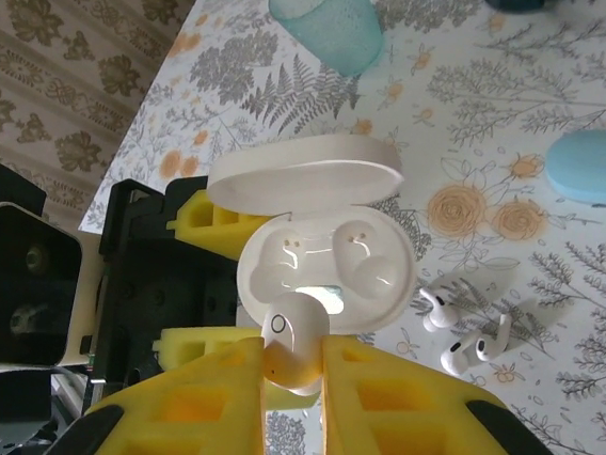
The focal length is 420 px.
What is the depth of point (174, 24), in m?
0.730
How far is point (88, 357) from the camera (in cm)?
15.4
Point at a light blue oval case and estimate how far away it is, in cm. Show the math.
Location: (587, 160)
Opposite edges: (585, 130), (585, 202)
Size in pixels = 202 - 130 = 72 px
Physical size ≈ 4.3 cm
Distance = focal length * physical size / size in pixels = 420 * 4.3 / 72 = 25.1 cm
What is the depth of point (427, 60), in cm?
36.3
